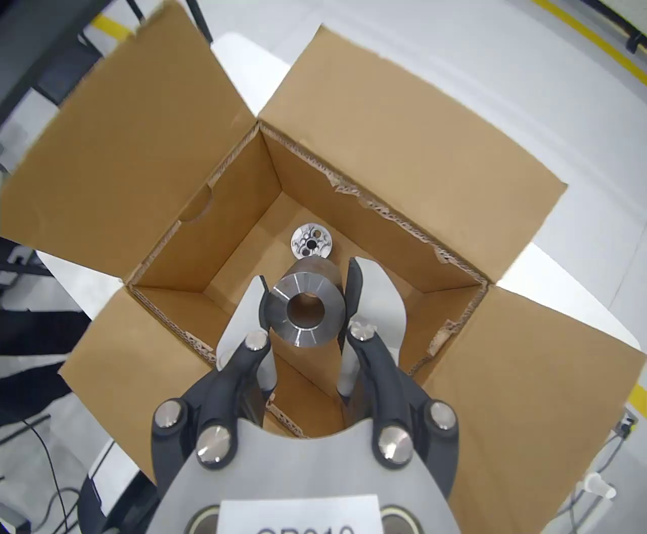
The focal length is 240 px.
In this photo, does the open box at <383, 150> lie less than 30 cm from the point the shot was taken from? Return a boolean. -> true
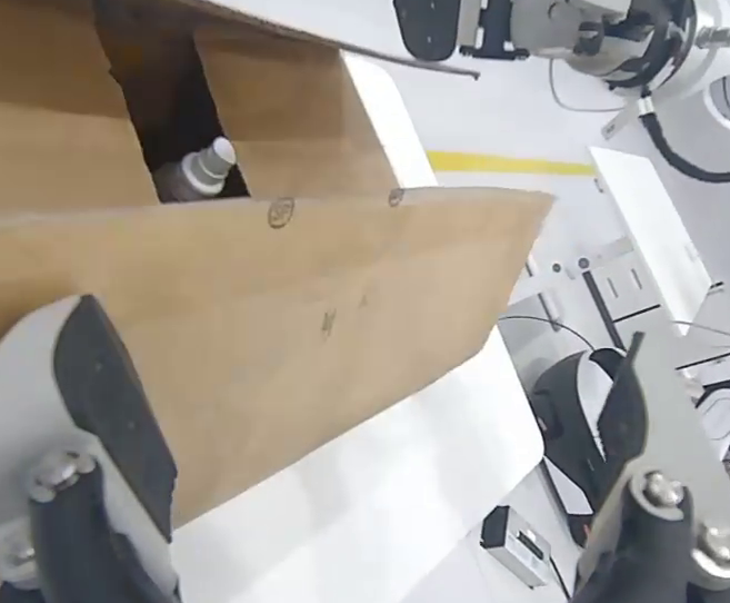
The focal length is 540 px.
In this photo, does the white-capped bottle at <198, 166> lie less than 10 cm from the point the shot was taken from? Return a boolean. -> false
